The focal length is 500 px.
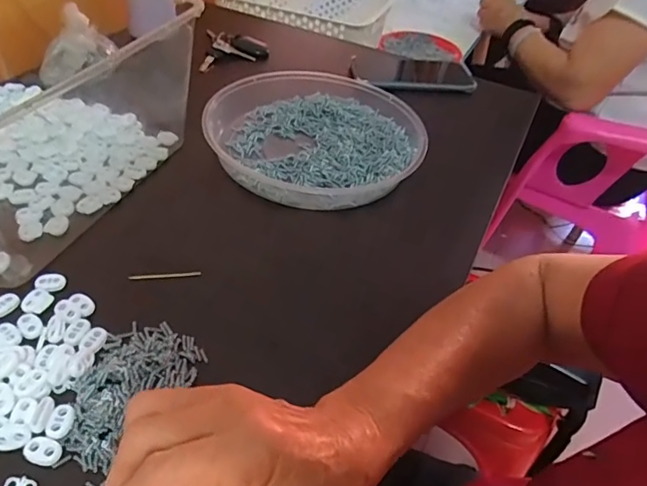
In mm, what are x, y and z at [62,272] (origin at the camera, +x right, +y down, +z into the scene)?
(-214, 24, 390)

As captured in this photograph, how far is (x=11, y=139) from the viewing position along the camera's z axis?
493 mm

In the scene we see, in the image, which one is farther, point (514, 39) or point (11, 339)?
point (514, 39)

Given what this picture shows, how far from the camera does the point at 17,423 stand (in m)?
0.289

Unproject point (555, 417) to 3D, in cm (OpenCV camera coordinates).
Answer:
(31.9, 24.2, 70.8)

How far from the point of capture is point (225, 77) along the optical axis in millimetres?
692

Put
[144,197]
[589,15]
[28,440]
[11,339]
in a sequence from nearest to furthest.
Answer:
[28,440], [11,339], [144,197], [589,15]

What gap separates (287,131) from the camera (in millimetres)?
574

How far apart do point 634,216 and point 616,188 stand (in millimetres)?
129

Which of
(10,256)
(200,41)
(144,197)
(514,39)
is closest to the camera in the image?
(10,256)

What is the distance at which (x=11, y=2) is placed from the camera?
577 millimetres

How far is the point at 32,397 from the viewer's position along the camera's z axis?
11.89 inches

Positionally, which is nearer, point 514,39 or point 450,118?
point 450,118

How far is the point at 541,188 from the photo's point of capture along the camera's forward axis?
1.109m

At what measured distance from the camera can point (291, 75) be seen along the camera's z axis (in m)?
0.605

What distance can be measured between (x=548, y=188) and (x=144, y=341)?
98.9 cm

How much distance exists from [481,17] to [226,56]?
0.687 metres

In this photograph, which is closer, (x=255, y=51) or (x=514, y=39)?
(x=255, y=51)

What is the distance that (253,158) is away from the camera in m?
0.530

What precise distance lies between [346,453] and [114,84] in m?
0.529

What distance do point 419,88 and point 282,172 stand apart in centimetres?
27.7

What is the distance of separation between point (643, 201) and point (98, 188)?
45.11 inches

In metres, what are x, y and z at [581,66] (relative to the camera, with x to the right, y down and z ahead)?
(0.466, -0.320, 0.960)
